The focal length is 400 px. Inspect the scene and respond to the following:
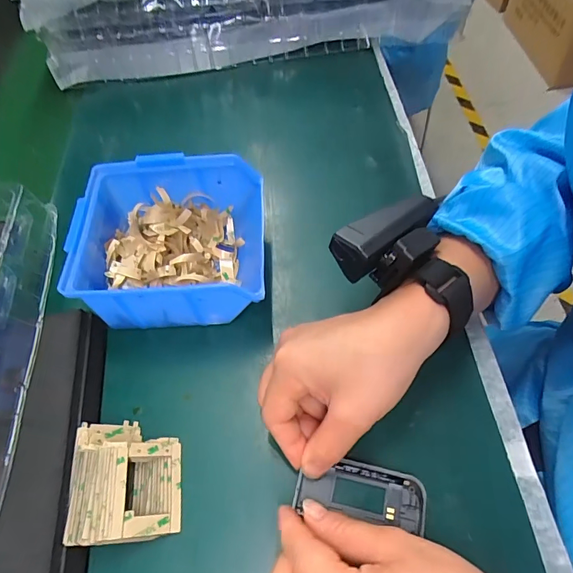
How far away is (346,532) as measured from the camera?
0.686 feet

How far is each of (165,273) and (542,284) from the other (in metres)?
0.260

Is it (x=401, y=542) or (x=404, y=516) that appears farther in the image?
(x=404, y=516)

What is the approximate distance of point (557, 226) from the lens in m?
0.257

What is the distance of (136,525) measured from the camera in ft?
0.750

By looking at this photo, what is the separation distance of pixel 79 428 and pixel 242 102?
1.302 ft

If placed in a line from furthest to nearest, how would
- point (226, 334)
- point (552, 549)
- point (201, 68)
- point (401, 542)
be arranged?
point (201, 68) > point (226, 334) > point (552, 549) > point (401, 542)

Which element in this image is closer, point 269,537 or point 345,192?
point 269,537

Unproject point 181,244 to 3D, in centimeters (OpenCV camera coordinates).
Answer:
(-8.6, -3.3, 32.8)

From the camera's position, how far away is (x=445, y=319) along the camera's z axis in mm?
232

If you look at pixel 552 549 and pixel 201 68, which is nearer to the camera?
pixel 552 549

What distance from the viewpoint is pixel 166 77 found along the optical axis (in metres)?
0.483

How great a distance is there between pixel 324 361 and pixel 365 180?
235mm

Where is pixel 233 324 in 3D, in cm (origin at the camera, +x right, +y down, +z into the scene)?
(-4.1, 3.0, 31.1)

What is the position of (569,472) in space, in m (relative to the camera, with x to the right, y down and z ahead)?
(0.163, 0.107, 0.230)

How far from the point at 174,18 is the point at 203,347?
370 millimetres

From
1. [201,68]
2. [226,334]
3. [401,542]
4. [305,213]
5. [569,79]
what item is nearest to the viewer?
[401,542]

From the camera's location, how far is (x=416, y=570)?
17.3cm

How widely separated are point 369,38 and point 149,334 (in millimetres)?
443

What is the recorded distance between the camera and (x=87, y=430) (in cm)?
25.1

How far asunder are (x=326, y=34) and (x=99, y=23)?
0.254 m

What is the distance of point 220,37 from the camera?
47.8 centimetres

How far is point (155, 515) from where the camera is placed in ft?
0.775
